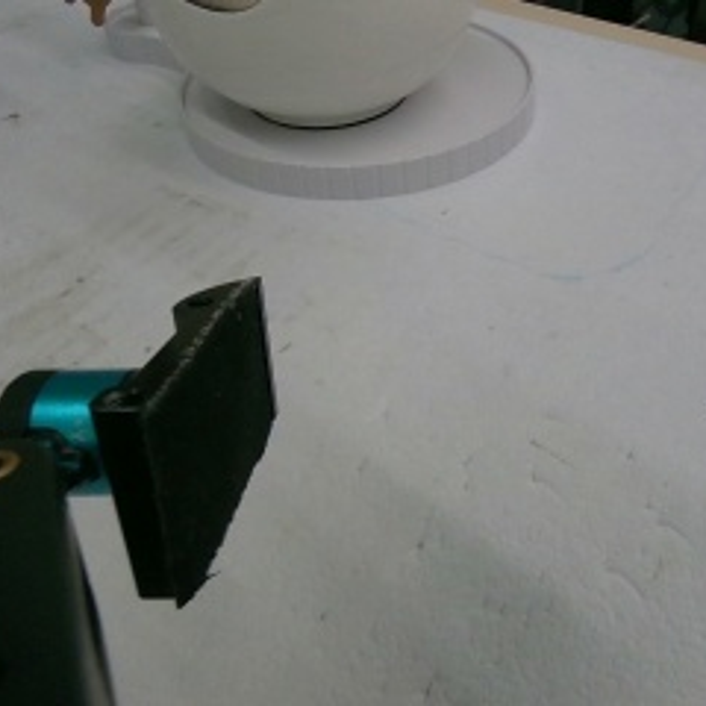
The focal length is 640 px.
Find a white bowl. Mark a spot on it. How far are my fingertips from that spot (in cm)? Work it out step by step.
Where the fingertips would meet: at (493, 389), depth ≈ 11.2 cm
White bowl: at (316, 63), depth ≈ 22.9 cm
Ahead = object depth − fingertip depth = 22.9 − 11.2 = 11.7 cm
Right of the fingertips ≈ -5.4 cm
Down from the fingertips ≈ -11.0 cm
Total distance = √(ahead² + right² + down²) = √(11.7² + (-5.4)² + (-11.0)²) = 16.9 cm
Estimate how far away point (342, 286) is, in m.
0.220
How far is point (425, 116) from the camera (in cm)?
27.8
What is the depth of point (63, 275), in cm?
22.6
